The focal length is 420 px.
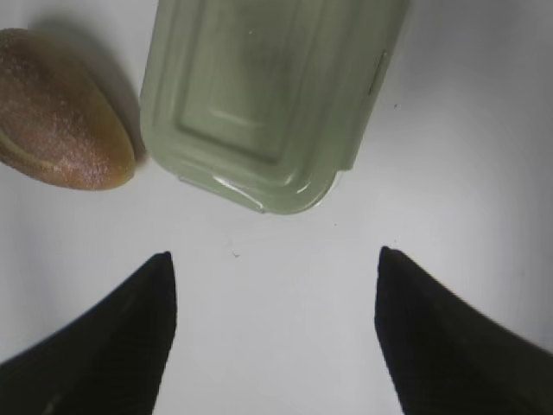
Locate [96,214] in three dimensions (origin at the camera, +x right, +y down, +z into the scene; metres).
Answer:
(-0.129, 0.016, 0.302)

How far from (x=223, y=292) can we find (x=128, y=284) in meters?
0.188

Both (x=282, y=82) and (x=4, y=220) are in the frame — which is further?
(x=4, y=220)

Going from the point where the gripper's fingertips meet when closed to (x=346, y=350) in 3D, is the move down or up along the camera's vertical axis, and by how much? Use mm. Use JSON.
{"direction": "down", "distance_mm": 71}

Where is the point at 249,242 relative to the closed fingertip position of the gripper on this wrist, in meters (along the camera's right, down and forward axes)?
(-0.017, 0.006, 0.145)

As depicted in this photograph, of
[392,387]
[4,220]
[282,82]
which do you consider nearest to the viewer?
[282,82]

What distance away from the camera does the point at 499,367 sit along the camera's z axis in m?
0.067

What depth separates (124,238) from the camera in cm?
29.8

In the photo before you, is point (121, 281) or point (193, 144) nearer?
point (193, 144)

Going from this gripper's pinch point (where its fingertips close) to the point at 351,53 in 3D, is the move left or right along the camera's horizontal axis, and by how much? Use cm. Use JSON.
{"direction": "right", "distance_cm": 3.0}

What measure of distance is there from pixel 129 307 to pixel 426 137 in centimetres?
17.8

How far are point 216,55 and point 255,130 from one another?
1.44 inches

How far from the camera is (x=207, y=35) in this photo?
0.609 feet

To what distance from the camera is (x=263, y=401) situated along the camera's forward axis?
28.5 cm

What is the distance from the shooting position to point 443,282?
0.231 meters

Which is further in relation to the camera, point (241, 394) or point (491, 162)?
point (241, 394)

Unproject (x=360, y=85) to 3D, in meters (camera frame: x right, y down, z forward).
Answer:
(0.033, -0.043, 0.172)

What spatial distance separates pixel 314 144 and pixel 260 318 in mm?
141

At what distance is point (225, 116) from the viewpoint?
19.1 centimetres

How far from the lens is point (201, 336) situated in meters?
0.292

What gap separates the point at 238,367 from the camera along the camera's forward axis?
0.287 meters

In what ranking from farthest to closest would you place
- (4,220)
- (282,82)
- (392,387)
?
(4,220) → (392,387) → (282,82)

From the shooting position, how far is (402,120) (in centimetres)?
22.3

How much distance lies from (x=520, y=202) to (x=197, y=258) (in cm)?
19.1

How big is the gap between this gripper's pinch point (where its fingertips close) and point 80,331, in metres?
0.055

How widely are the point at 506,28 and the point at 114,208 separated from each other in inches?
10.07

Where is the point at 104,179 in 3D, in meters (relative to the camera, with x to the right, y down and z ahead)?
(-0.099, -0.007, 0.243)
